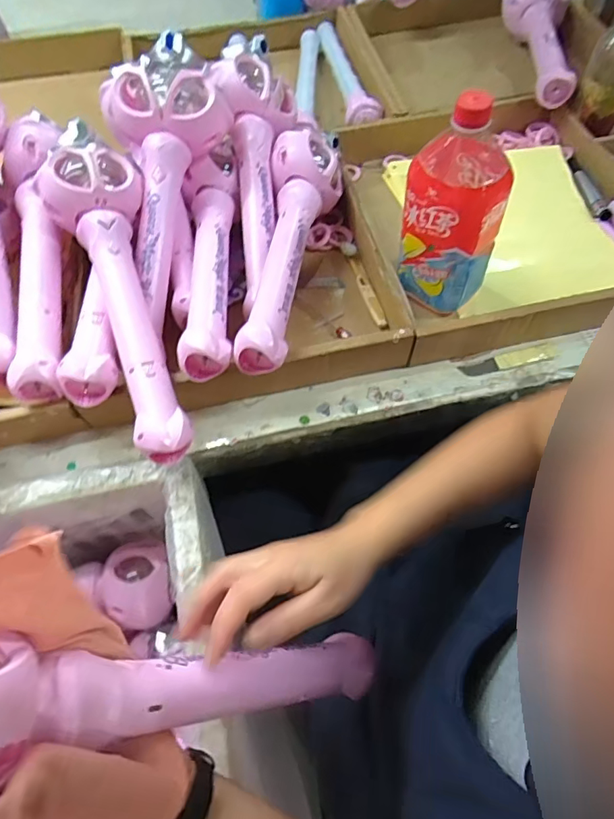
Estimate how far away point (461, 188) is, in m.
0.46
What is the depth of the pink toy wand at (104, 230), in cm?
48.0
